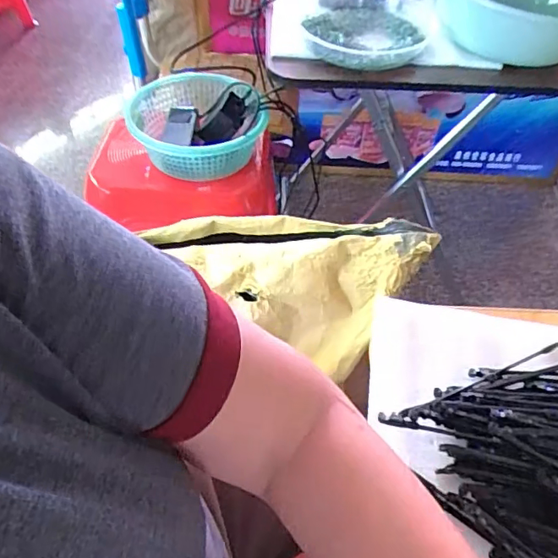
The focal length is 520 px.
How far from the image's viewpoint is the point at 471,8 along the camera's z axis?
0.836m

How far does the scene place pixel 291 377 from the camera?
29.0 cm

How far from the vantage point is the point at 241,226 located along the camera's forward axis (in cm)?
74.0

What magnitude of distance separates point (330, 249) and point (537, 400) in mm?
336

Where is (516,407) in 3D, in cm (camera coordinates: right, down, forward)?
(17.6, 9.5, 38.2)

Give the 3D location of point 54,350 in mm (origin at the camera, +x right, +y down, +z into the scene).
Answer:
(-85, 27, 196)

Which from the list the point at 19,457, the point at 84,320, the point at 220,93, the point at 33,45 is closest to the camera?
the point at 19,457

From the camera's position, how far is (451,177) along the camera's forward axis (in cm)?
171.4

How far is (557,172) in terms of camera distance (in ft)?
5.662

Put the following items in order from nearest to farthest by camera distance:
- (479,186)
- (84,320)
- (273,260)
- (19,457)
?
(19,457) → (84,320) → (273,260) → (479,186)

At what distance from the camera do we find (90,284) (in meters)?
0.208

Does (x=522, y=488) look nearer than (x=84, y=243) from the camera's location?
No

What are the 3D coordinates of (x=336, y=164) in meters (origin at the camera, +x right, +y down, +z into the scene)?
(0.197, -0.390, 1.757)

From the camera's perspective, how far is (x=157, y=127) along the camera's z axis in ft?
3.183

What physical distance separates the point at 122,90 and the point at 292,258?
173.6 centimetres

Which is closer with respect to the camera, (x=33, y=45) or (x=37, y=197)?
(x=37, y=197)

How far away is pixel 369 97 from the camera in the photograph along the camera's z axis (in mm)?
1205

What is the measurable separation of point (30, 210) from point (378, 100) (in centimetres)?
114.9

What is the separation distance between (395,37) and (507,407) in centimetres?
72.1

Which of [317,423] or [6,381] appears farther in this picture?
[317,423]

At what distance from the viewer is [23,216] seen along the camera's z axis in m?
0.199

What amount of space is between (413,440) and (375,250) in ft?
1.014

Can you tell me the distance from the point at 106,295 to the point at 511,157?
1732mm
